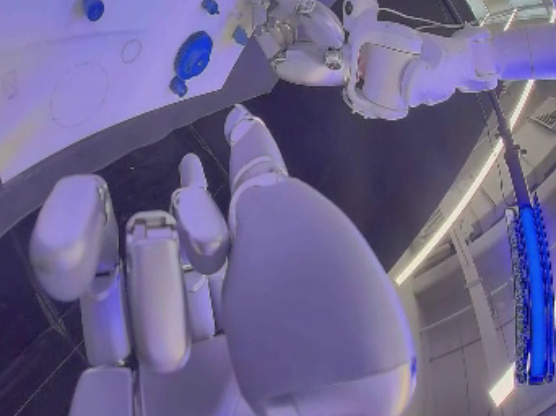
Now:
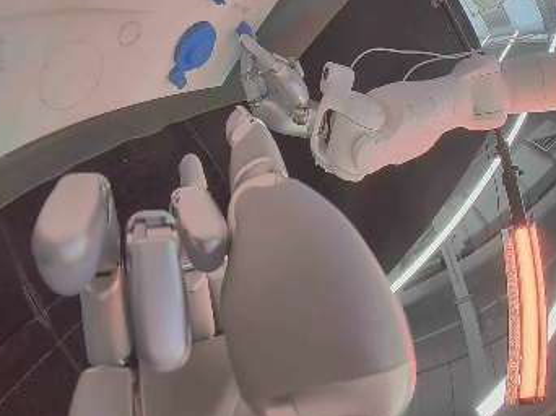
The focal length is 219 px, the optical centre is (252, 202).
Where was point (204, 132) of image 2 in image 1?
[207, 134]
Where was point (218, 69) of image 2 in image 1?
[217, 73]
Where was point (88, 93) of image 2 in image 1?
[96, 109]
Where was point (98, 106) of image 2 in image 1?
[106, 120]
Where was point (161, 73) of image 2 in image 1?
[163, 84]
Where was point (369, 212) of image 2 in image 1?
[375, 200]
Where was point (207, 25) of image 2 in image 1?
[203, 34]
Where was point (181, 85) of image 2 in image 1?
[182, 93]
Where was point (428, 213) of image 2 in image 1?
[434, 198]
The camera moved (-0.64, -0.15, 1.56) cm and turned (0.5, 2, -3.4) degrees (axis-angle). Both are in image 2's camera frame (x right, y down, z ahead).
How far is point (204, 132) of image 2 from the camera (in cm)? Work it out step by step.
Match in image 1: (207, 134)
Lens distortion: too large to triangulate
Depth ~ 85.3 cm
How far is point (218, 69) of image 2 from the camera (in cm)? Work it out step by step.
Match in image 1: (217, 73)
Lens distortion: too large to triangulate
Depth ~ 36.0 cm
